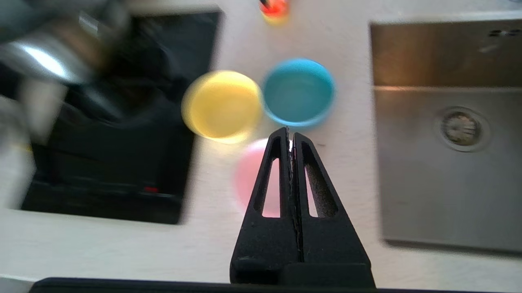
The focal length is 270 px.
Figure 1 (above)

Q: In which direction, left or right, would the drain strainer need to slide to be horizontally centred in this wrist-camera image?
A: left
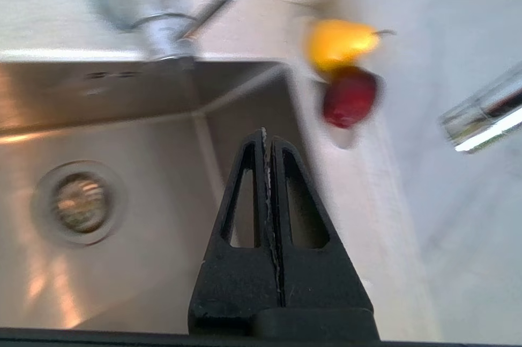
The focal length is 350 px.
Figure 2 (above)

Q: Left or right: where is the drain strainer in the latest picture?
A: left
